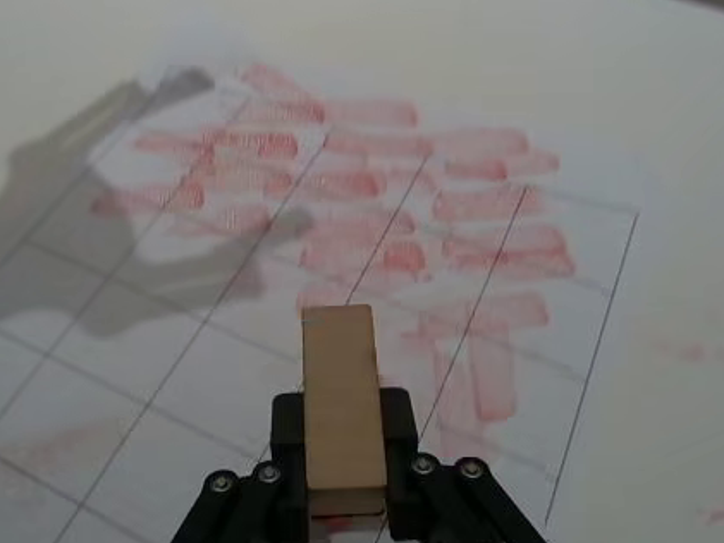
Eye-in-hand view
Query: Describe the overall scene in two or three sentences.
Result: A black gripper holds a light brown rectangular block above a white sheet with a grid of thin dark lines. Many faded red, smeared rectangular marks cover part of the sheet. A grey shadow falls across the left side.
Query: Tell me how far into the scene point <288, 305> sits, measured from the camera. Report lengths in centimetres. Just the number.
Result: 23.7
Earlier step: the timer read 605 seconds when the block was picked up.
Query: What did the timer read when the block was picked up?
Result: 605 seconds
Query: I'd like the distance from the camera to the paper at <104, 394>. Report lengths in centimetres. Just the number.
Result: 22.4
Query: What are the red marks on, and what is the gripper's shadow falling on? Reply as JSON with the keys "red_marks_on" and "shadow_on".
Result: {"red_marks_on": "white sheet with grid lines", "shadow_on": "white sheet and the pale surface around it"}
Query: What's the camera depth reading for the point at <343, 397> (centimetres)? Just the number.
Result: 16.1
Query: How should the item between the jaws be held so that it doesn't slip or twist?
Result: Grip its flat opposite sides firmly and evenly.
